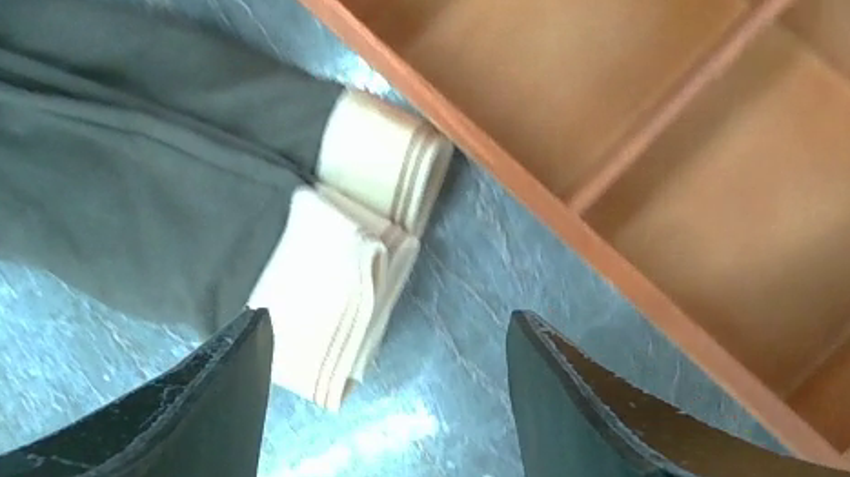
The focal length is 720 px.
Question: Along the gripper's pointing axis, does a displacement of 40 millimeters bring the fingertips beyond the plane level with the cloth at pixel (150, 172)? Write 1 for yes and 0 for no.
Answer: 0

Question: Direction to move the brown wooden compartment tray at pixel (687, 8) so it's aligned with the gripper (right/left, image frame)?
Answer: left

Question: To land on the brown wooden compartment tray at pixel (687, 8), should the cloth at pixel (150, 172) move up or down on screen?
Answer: up

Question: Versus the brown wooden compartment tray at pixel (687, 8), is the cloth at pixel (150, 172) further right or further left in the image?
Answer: left

